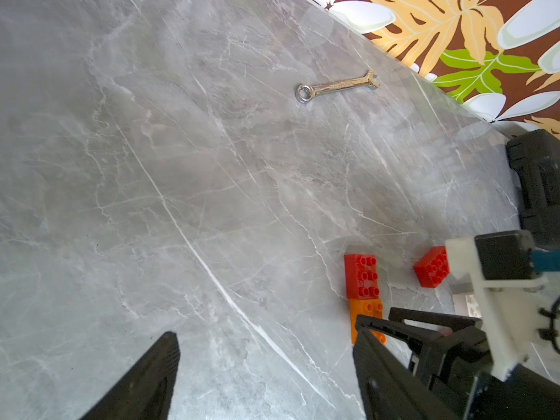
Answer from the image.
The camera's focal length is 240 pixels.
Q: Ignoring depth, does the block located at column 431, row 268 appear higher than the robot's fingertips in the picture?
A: Yes.
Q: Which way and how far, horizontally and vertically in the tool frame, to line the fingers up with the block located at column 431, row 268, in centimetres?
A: 22.9 cm right, 12.7 cm down.
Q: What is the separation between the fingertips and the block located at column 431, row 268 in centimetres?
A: ~32.8 cm.
